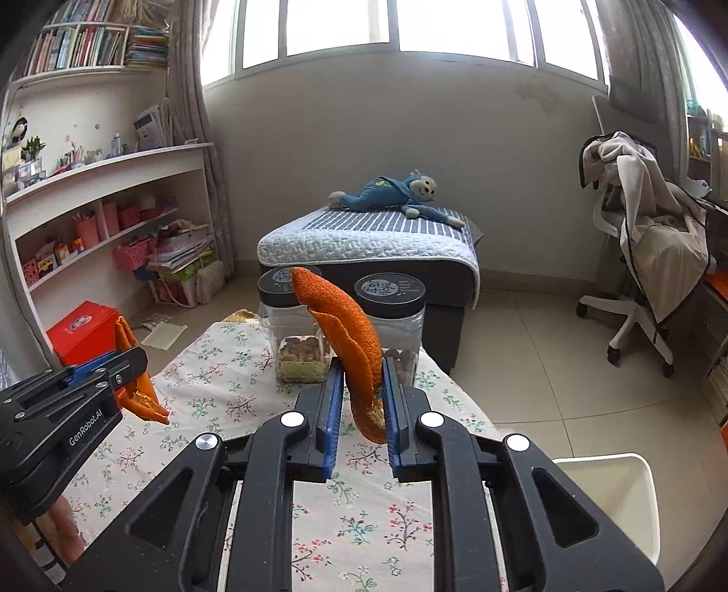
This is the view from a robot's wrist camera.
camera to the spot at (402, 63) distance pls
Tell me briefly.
Roughly 84.3 cm from the viewpoint.

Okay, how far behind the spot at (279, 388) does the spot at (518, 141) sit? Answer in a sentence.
The spot at (518, 141) is 49.6 cm farther back.

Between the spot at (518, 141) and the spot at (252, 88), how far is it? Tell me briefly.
121.2 cm

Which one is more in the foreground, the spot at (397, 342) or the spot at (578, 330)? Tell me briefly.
The spot at (397, 342), it seems.

